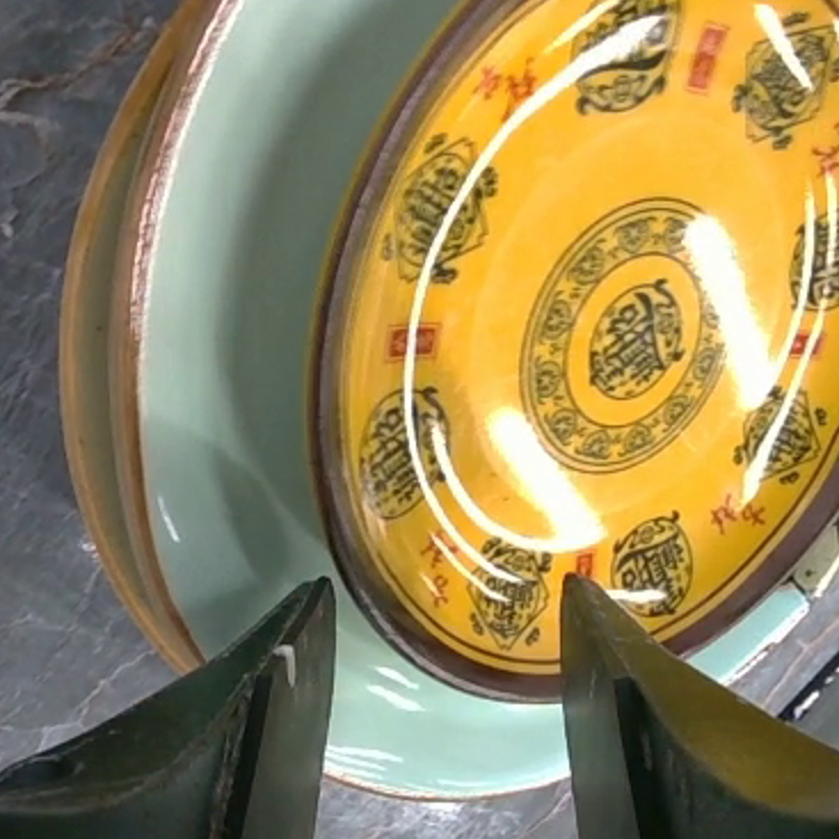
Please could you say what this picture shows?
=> It shows a gripper's two dark fingers near a stack of plates, with a decorated yellow dish on top of pale green ones, on a grey marbled surface.
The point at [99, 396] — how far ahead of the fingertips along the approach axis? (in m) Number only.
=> 0.005
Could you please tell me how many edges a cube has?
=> Twelve edges.
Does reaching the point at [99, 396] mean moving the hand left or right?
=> left
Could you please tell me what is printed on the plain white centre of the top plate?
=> The centre of the top plate is actually yellow rather than white, and it has a dark round emblem inside a patterned ring.
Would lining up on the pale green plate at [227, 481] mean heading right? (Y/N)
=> N
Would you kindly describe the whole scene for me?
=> A shiny yellow dish with a dark rim and black and red decorations rests on top of larger pale green plates with brown edges. The stack sits on a dark grey surface with a marbled look. Two dark gripper fingers reach in from the bottom of the view, and bright light reflects off the yellow dish.
